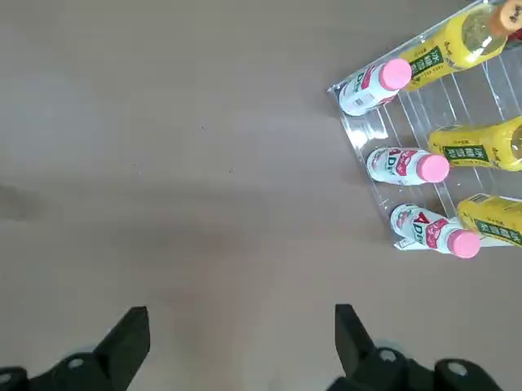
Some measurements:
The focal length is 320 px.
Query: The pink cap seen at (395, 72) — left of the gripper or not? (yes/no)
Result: No.
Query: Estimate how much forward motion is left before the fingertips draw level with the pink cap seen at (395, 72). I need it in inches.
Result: Around 11.3 in to go.
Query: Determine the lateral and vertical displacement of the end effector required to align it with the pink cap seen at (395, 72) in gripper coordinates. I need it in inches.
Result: Move the gripper 7.3 in right and 7.4 in up.
